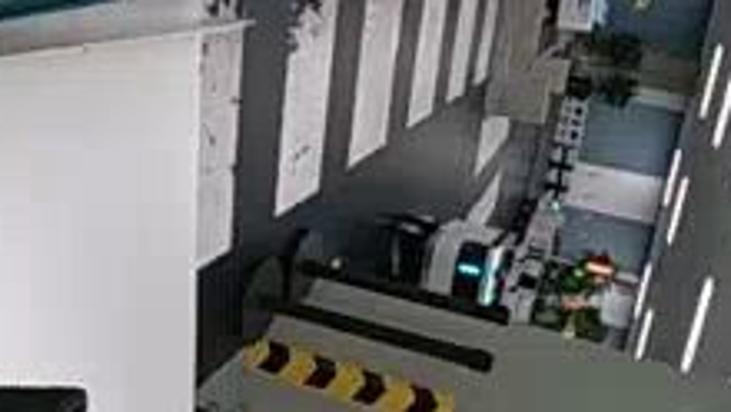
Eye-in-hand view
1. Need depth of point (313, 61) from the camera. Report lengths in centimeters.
approximately 270.2 centimeters
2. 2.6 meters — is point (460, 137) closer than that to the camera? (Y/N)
N
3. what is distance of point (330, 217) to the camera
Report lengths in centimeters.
approximately 330.2 centimeters
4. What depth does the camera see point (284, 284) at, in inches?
approximately 117.2 inches
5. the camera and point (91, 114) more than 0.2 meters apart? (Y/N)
Y
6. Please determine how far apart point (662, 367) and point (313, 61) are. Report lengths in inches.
approximately 73.6 inches
